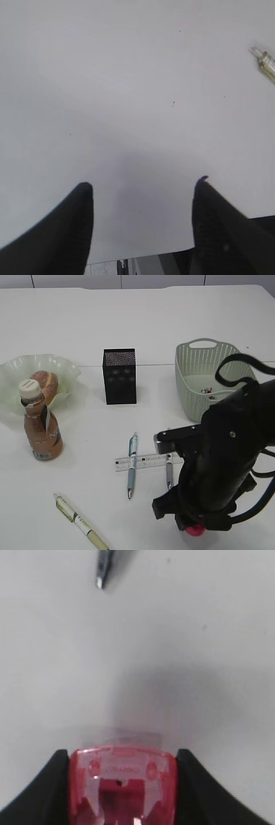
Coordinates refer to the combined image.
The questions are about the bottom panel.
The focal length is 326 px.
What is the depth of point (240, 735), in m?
0.137
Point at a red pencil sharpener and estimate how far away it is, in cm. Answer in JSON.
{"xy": [122, 798], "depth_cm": 9.9}
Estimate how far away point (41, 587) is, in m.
0.123
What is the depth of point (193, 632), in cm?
12.5
